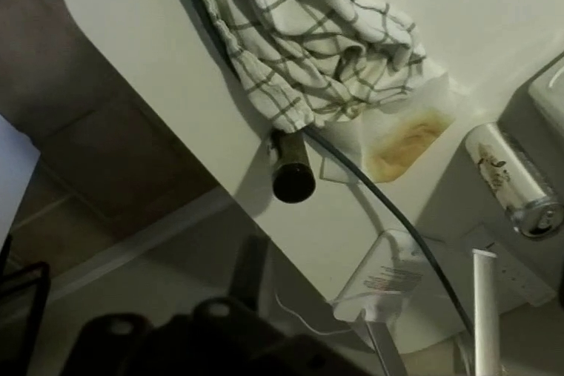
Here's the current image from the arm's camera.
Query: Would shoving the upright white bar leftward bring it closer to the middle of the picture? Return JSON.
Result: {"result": "yes"}
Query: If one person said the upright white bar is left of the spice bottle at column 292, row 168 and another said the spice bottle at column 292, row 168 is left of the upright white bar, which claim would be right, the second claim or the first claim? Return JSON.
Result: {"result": "the second claim"}
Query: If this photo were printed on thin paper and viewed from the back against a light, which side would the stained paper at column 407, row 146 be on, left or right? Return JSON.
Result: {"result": "left"}
